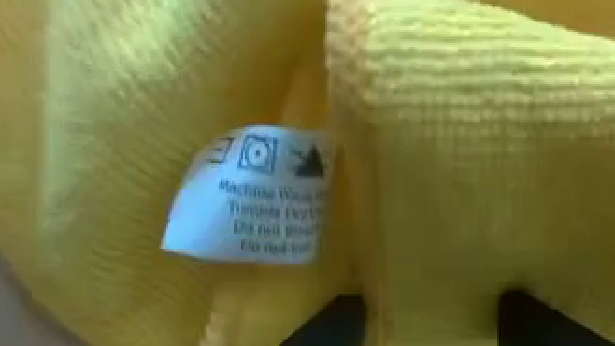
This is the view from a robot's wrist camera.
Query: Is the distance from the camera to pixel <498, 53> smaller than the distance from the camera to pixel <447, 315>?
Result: yes
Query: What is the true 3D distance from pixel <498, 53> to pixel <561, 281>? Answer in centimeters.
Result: 4.0
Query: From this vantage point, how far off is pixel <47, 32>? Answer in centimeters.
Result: 10.4
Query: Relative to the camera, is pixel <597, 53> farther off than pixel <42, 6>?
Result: no
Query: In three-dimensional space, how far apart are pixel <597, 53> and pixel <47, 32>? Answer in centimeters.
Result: 8.3
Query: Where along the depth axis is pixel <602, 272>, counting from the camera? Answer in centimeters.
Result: 9.0
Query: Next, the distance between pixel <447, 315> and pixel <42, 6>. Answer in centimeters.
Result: 8.1
